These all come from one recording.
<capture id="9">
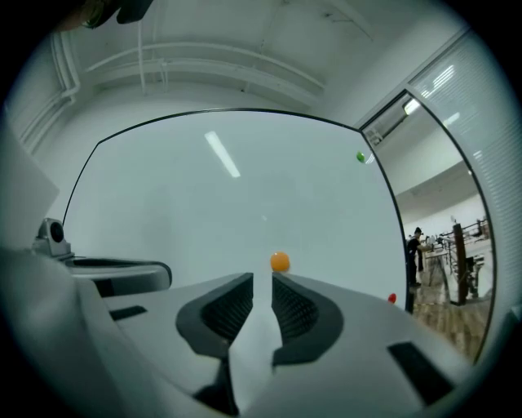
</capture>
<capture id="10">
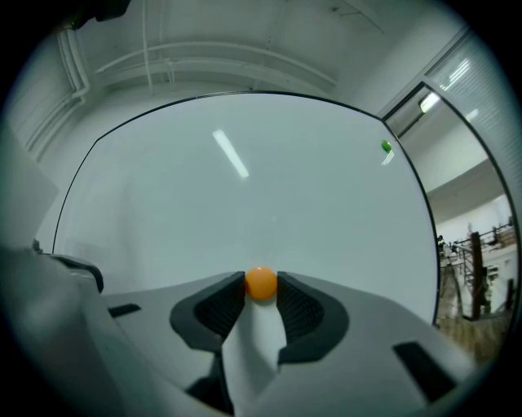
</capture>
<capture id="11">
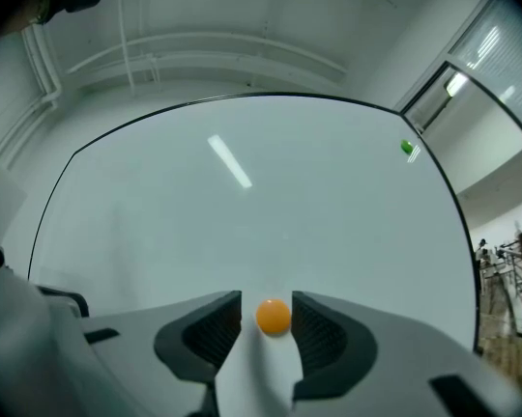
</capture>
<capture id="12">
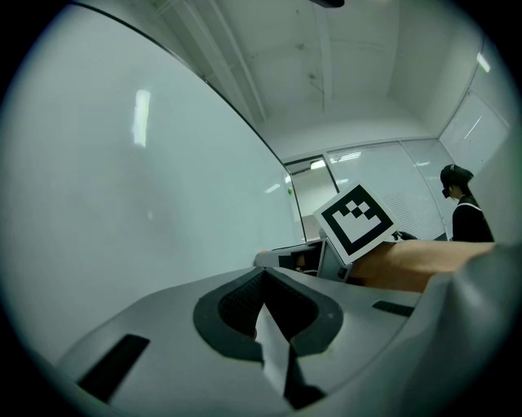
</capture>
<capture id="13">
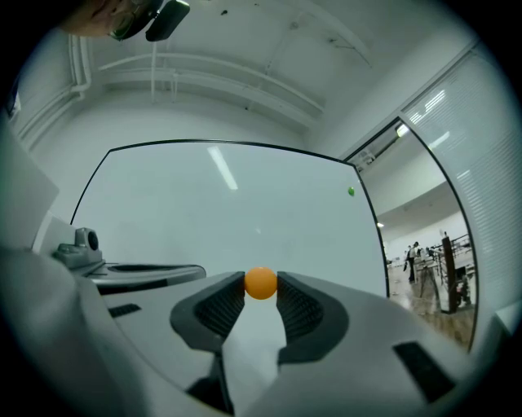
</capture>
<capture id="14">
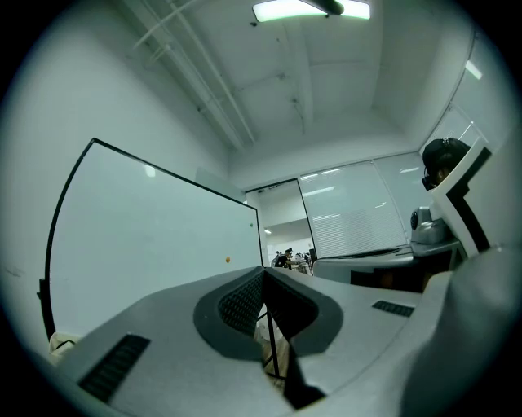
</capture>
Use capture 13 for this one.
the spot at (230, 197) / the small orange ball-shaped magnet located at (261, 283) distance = 24.1 cm.
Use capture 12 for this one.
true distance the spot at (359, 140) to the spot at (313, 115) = 81.7 cm.
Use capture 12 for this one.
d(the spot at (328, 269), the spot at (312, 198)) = 285.0 cm.
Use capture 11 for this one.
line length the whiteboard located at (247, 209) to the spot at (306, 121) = 20.3 cm.
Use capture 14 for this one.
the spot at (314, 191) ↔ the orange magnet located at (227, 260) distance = 146.4 cm.
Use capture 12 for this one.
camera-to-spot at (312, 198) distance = 271.9 cm.
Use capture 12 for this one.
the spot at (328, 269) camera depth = 10.8 cm.
